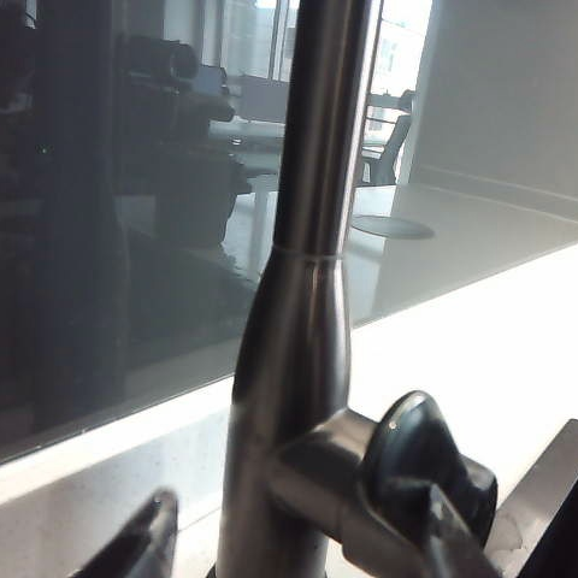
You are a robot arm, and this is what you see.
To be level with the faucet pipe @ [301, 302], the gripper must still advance 76 millimetres.
